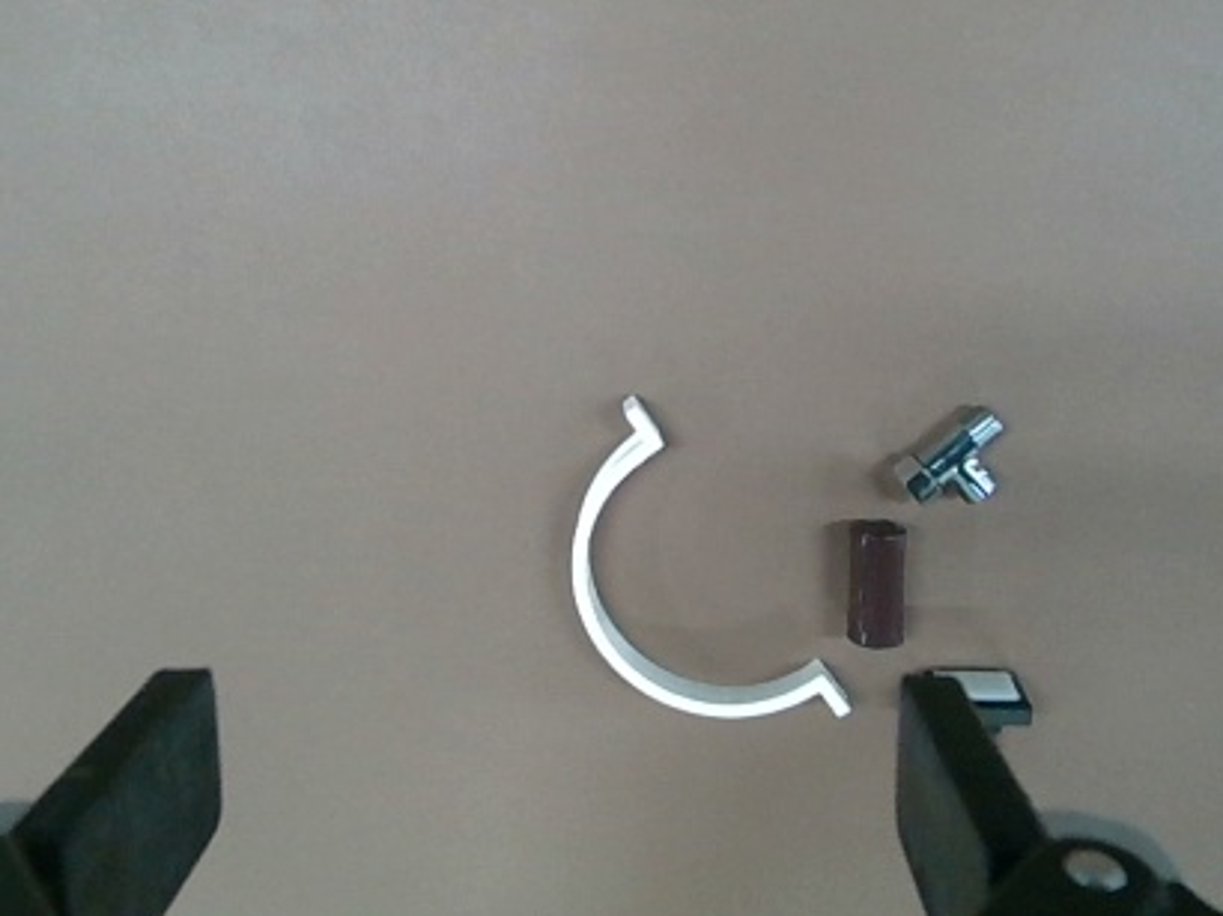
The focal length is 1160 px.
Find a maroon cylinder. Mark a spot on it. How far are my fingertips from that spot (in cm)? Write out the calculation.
Where the fingertips would meet: at (557, 739), depth ≈ 16.4 cm
Maroon cylinder: at (875, 544), depth ≈ 59.2 cm
Forward = object depth - fingertip depth = 59.2 - 16.4 = 42.8 cm
Right of the fingertips ≈ 13.6 cm
Down from the fingertips ≈ 6.2 cm
Total distance = √(forward² + right² + down²) = √(42.8² + 13.6² + 6.2²) = 45.3 cm
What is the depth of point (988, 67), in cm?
59.1
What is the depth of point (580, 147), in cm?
60.2
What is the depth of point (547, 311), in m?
0.61
